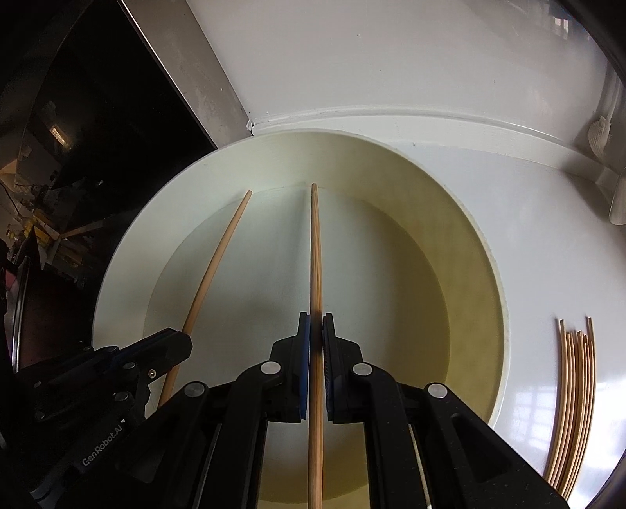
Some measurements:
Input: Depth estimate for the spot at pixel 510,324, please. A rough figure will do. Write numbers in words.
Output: one hundred thirty-nine millimetres
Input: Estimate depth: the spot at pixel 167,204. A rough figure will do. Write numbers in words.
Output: one hundred eighty-five millimetres
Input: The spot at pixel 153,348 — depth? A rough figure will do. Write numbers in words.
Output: one hundred five millimetres
